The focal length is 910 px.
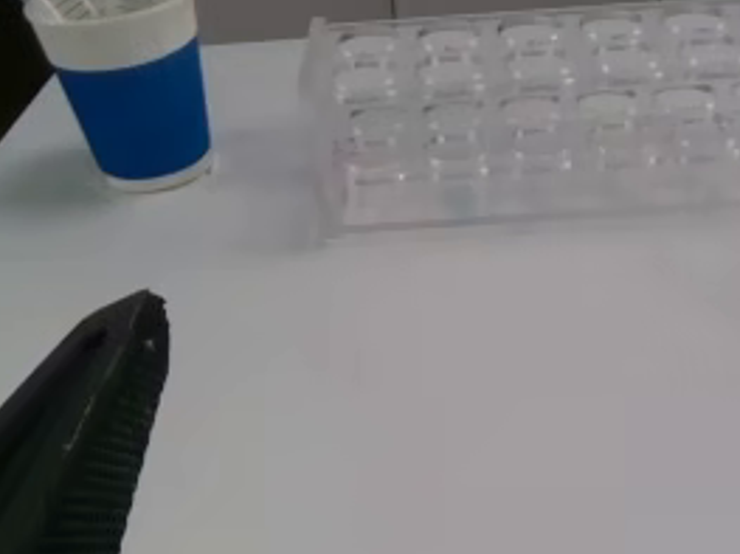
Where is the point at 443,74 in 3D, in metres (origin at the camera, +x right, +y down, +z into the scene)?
(0.032, -0.086, 0.397)

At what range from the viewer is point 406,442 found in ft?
1.017

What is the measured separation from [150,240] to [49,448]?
35.9 cm

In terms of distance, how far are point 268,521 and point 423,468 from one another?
0.054 metres

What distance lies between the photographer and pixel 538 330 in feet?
1.154

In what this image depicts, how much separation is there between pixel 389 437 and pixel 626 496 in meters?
0.083

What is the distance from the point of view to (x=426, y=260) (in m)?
0.401

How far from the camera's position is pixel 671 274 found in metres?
0.372

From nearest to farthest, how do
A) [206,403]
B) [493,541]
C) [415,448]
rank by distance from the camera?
[493,541] → [415,448] → [206,403]

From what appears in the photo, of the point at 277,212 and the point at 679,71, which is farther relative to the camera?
the point at 277,212

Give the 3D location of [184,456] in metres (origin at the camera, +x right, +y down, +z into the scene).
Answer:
(-0.064, 0.063, 0.317)

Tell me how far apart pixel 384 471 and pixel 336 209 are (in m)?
0.153

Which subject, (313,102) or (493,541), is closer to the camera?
(493,541)

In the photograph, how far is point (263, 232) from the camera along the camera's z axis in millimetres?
433

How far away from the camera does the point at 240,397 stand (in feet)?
1.114

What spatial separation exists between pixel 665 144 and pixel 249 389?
20.9 centimetres

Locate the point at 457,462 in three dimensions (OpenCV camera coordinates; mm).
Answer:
(30, 63, 301)

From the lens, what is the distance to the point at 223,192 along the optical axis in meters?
0.467

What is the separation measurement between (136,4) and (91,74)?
52mm

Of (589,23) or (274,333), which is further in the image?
(589,23)

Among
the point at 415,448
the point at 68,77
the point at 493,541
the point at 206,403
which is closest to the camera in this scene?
the point at 493,541

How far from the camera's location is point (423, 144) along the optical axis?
40.1 cm

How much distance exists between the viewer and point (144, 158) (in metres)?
0.462
